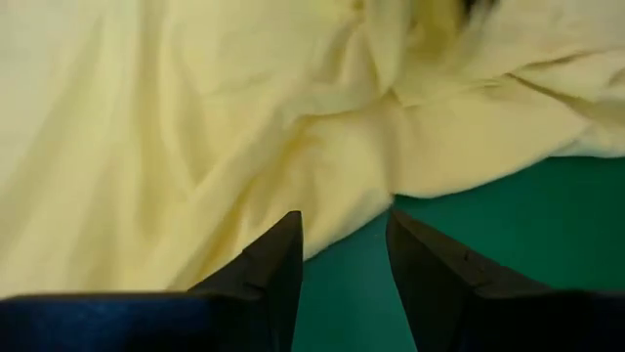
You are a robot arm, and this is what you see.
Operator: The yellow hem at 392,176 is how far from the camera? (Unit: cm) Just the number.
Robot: 20.0
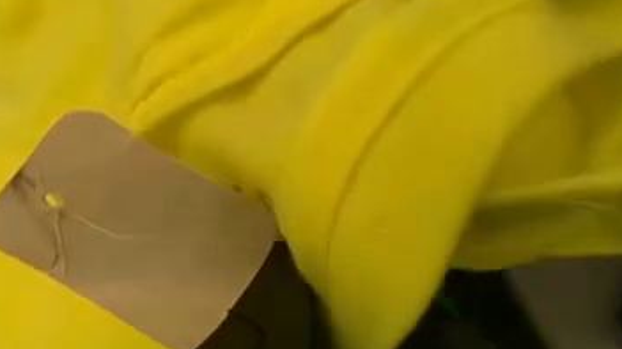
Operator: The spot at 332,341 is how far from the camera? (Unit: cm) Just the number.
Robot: 9.0
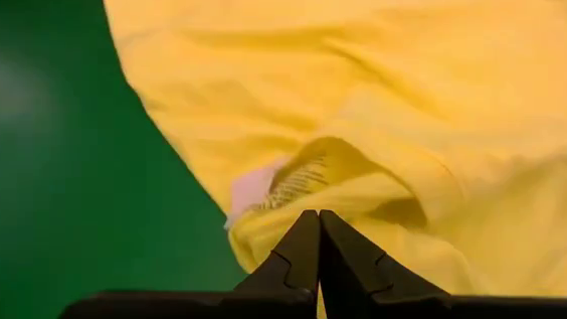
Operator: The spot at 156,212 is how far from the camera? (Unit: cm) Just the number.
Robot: 21.4
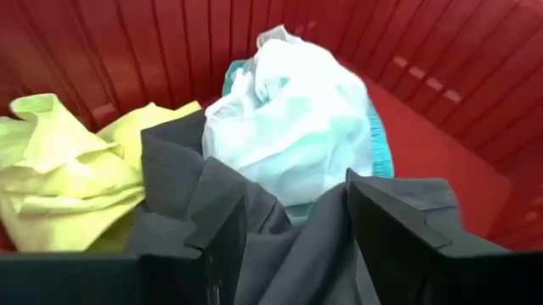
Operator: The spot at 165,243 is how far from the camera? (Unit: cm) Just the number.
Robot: 6.1
